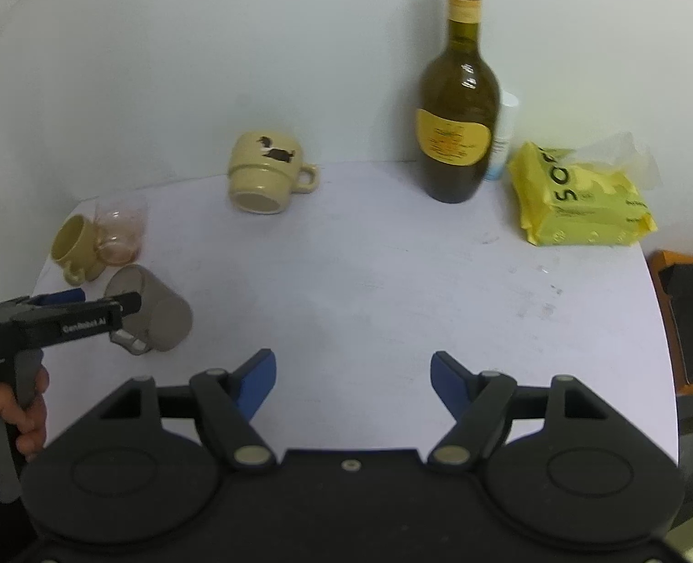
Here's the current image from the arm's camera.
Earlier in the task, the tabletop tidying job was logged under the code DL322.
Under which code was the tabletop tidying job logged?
The tabletop tidying job was logged under the code DL322.
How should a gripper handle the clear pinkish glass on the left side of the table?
Grip it gently and lift it slowly, since it looks breakable and sits right beside a mug.
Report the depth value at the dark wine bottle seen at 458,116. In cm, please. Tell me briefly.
Depth: 27.6 cm.
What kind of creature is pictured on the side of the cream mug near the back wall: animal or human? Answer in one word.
Animal
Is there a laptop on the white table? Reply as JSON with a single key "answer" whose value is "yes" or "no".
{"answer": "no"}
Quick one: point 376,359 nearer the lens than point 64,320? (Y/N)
N
